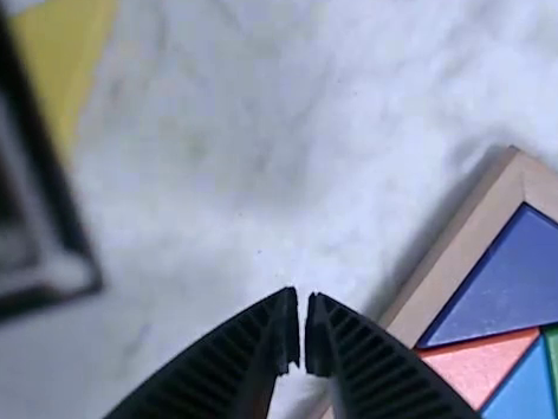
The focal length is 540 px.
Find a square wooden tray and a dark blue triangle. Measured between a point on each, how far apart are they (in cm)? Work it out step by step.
Square wooden tray: at (452, 243), depth ≈ 14.0 cm
Dark blue triangle: at (539, 277), depth ≈ 13.9 cm
Difference in the image plane ≈ 2.4 cm
Depth difference = 14.0 − 13.9 = 0.1 cm
Straight-line distance = √(difference in the image plane² + depth difference²) = √(2.4² + 0.1²) = 2.4 cm
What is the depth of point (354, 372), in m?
0.101
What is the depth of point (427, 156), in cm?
14.4
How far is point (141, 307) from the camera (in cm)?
16.0
